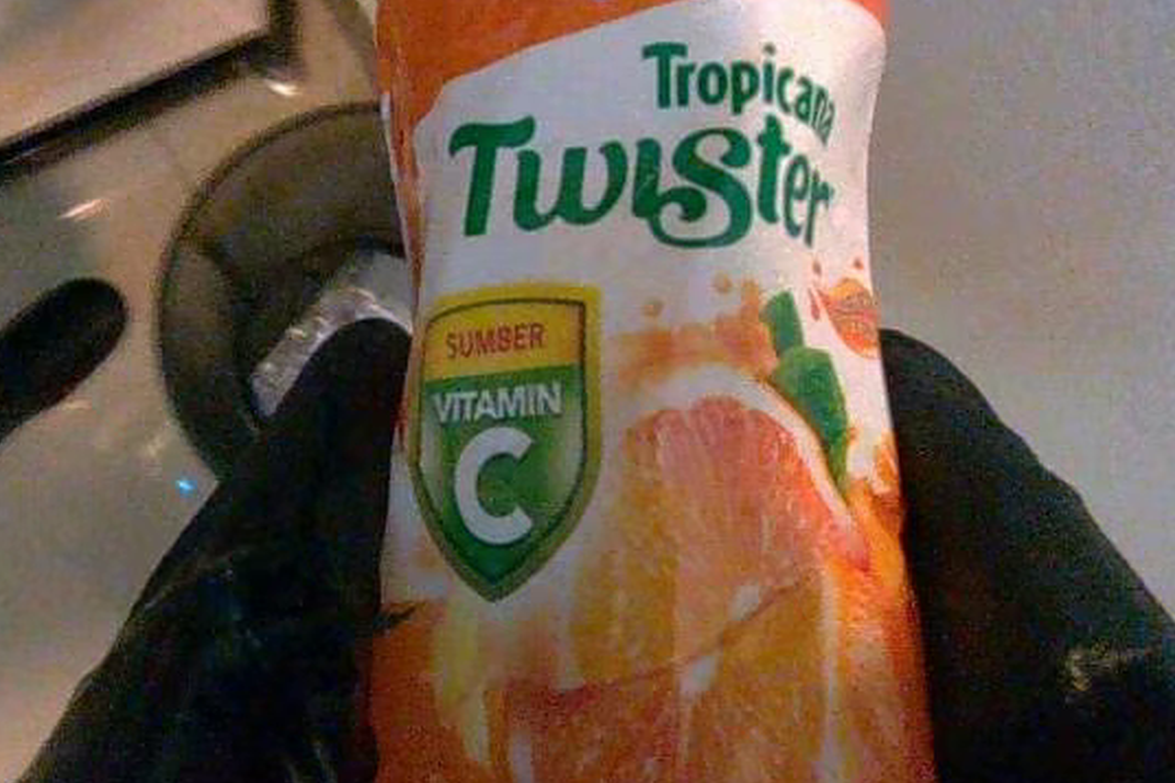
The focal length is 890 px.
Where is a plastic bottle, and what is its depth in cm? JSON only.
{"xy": [647, 599], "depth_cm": 6.2}
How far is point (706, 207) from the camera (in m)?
0.069
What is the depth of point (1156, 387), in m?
0.229
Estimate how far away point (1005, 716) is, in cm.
6.2
